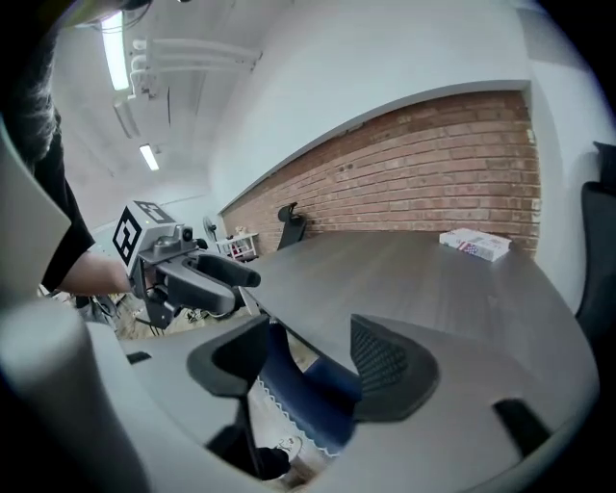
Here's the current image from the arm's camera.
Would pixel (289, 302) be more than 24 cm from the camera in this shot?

yep

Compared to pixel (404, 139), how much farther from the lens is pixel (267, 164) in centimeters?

71.0

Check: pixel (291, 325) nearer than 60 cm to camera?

yep

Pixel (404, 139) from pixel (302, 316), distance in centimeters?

91.2

